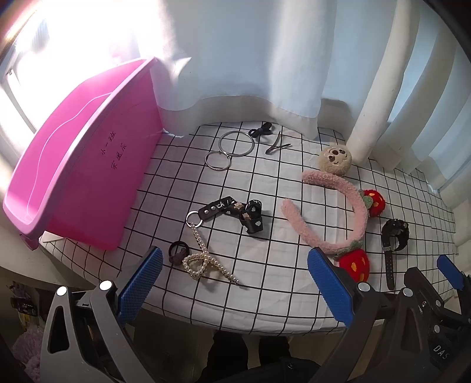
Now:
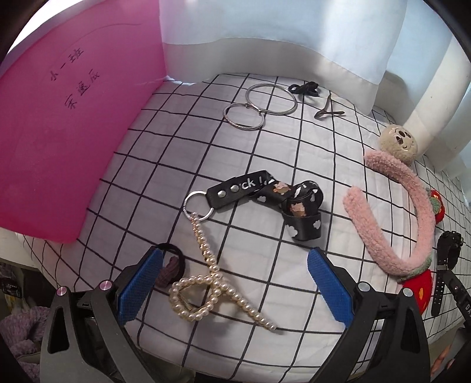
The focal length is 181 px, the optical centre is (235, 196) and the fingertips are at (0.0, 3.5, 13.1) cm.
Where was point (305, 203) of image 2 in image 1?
[249, 212]
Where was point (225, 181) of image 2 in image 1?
[208, 204]
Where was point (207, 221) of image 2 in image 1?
[199, 227]
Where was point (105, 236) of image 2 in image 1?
[139, 242]
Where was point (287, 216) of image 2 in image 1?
[242, 220]
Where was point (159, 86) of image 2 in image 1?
[159, 138]
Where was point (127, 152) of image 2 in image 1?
[146, 190]
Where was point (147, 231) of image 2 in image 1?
[166, 236]
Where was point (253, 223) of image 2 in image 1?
[225, 226]
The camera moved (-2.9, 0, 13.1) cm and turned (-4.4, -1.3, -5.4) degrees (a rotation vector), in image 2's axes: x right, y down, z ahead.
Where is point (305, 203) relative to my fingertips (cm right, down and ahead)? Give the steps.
Same point in image 1: (249, 212)
Lens distortion: small
With the camera's turn undone = (249, 212) rotated by (4.4, 1.3, 5.4) degrees = (252, 200)
Disparity in x = 252 - 305 = -53 px
Pixels from centre = 252 - 235 = 17 px
Depth = (focal length * move right - pixels from centre * move ahead) / disparity = (181 * (-2.9) - 17 * 13.1) / (-53) = (-524.9 - 222.7) / (-53) = -747.6 / (-53) = 14.1 cm
Right of the camera ~ 5.7 cm
Down from the camera ~ 0.6 cm
Offset = (right, down, depth) - fingertips = (5.7, 0.6, 14.1) - (0.0, 3.5, 13.1) = (5.7, -2.9, 1.0) cm
Would the fingertips close on that exact spot? no
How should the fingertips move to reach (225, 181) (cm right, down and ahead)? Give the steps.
Same point in image 1: (208, 204)
Lens distortion: small
With the camera's turn undone = (208, 204) rotated by (4.4, 1.3, 5.4) degrees = (212, 188)
Disparity in x = 212 - 225 = -13 px
Pixels from centre = 212 - 235 = -23 px
Depth = (focal length * move right - pixels from centre * move ahead) / disparity = (181 * (-2.9) - (-23) * 13.1) / (-13) = (-524.9 - (-301.3)) / (-13) = -223.6 / (-13) = 17.2 cm
Right of the camera = (x - centre x) * depth / focal length = (225 - 235) * 17.2 / 181 = -1.0 cm
Down from the camera = (y - centre y) * depth / focal length = (181 - 196) * 17.2 / 181 = -1.4 cm
Offset = (right, down, depth) - fingertips = (-1.0, -1.4, 17.2) - (0.0, 3.5, 13.1) = (-1.0, -4.9, 4.1) cm
Would the fingertips close on that exact spot? no
